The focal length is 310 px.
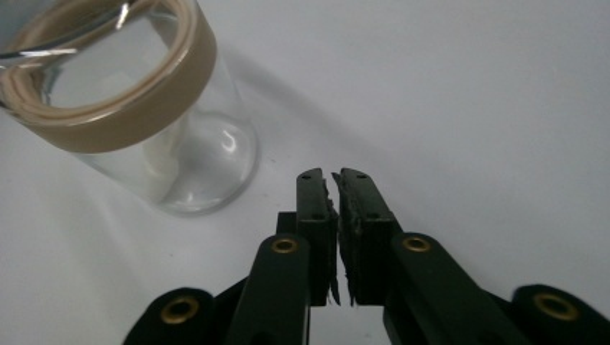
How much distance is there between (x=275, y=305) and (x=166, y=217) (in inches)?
5.99

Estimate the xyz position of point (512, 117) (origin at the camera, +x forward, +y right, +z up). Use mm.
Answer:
(187, 126, 33)

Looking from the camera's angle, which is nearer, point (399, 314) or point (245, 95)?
point (399, 314)

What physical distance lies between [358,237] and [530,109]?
0.178 meters

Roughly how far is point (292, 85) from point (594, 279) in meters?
0.195

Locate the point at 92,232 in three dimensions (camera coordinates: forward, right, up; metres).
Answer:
(0.184, -0.126, -0.036)

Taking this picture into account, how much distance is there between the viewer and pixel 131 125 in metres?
0.120

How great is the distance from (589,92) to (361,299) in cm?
21.3

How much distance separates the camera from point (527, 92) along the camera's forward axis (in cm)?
19.4

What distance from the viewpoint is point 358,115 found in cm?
20.0

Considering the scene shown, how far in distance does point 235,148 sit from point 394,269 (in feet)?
0.501

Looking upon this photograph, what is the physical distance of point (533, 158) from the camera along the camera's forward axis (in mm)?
174

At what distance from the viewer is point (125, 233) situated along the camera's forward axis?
182 millimetres

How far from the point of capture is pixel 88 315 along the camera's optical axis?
6.41 inches

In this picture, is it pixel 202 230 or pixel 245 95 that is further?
pixel 245 95

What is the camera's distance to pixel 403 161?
0.597 feet

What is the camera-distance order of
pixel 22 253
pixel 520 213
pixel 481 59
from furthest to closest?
pixel 481 59, pixel 22 253, pixel 520 213

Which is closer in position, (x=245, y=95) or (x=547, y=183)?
(x=547, y=183)

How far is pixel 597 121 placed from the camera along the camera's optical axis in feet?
0.591

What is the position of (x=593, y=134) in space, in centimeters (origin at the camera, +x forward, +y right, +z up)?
(17.7, 16.4, 2.2)

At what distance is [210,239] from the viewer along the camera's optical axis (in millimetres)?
174

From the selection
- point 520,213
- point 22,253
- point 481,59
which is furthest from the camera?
point 481,59

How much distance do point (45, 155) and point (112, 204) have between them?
0.073 meters
